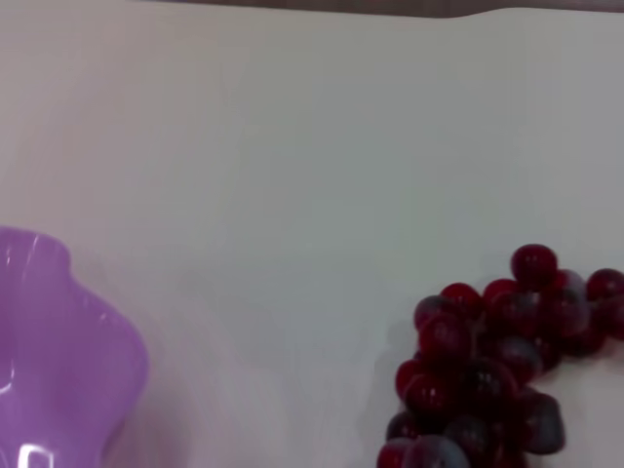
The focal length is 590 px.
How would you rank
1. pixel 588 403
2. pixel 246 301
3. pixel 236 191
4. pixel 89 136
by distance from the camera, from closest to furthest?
pixel 588 403
pixel 246 301
pixel 236 191
pixel 89 136

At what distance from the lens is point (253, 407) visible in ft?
0.80

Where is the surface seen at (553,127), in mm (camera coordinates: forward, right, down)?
(364, 143, -66)

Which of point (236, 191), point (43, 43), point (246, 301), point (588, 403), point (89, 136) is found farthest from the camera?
point (43, 43)

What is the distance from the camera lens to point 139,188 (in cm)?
35.3

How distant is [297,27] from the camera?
0.49 meters

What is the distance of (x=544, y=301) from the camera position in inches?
9.52

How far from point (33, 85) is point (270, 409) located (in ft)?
1.14

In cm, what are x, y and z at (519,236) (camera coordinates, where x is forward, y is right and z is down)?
(30.1, 10.2, 0.1)

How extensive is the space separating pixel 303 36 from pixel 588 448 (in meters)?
0.37

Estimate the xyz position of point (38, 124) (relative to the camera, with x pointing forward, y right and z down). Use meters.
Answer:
(0.414, -0.195, -0.077)

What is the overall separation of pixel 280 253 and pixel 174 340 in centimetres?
7.0

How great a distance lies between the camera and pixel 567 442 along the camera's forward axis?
222 millimetres

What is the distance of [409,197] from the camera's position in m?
0.33

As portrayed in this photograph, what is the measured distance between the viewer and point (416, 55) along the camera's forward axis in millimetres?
439

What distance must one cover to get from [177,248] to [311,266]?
7.4 centimetres

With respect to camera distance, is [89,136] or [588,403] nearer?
[588,403]

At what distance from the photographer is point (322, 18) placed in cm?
49.4

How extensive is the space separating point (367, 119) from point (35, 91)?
0.26 m

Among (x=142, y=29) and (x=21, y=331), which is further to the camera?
(x=142, y=29)

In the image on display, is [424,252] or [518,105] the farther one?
[518,105]

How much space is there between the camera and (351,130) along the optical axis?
1.247 feet

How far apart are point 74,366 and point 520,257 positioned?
0.621 ft
